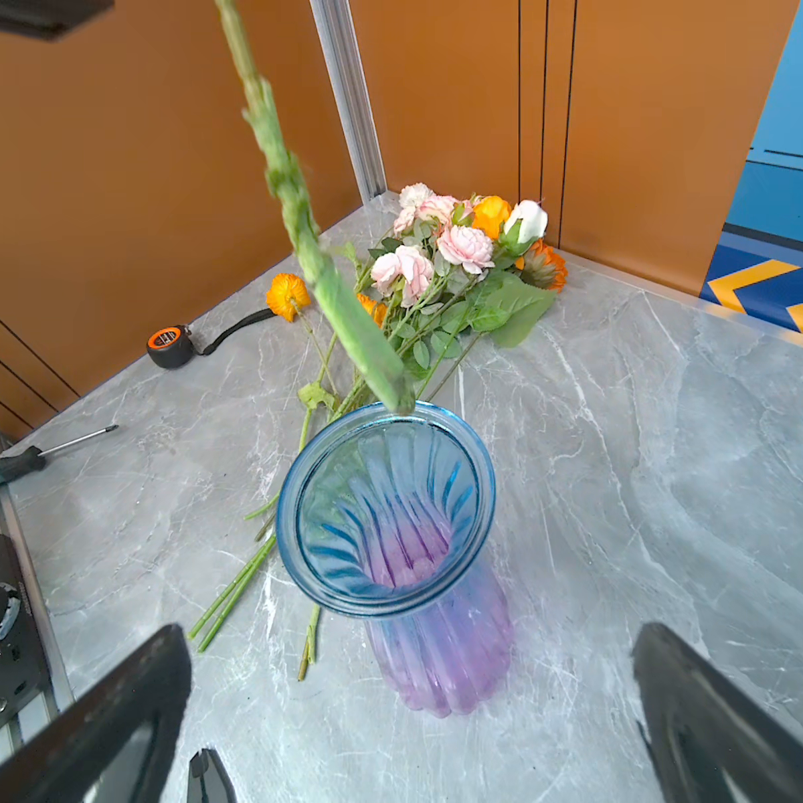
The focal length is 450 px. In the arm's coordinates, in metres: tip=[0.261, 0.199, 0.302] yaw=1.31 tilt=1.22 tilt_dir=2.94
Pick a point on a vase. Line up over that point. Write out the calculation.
Vase: pixel (445, 654)
Going straight down, the gripper lands at: (484, 772)
Error right in the picture ≈ -0.012 m
Error up in the picture ≈ 0.045 m
Picture right, in the arm's axes = (cos(yaw), sin(yaw)) = (cos(1.31), sin(1.31)) = (0.258, 0.966)
Picture up, in the arm's axes = (-sin(yaw), cos(yaw)) = (-0.966, 0.258)
Move = error right * picture right + error up * picture up = -0.012 * (0.258, 0.966) + 0.045 * (-0.966, 0.258) = (-0.047, 0.000) m
Target = tip + move = (0.261, 0.199) + (-0.047, 0.000) = (0.214, 0.199) m
Length of the move = sqrt((-0.047)^2 + 0.000^2) = 0.047 m
Lined up before the move (within 0.02 m)? 0.047 >= 0.02, so no
